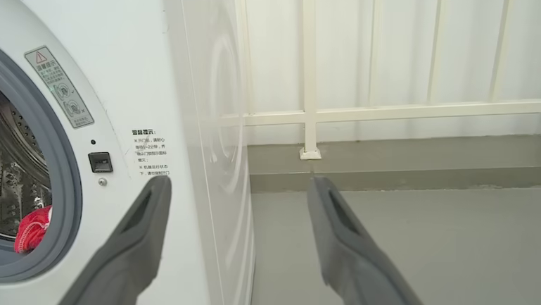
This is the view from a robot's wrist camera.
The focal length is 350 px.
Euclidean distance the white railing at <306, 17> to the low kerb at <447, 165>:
67.5 cm
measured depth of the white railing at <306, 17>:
113.0 cm
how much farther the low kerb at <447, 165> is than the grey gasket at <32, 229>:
77.9 cm
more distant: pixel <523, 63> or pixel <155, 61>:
Pixel <523, 63>
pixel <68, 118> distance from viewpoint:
32.2 cm
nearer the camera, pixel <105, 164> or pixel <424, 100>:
Pixel <105, 164>
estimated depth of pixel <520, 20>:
124.2 cm
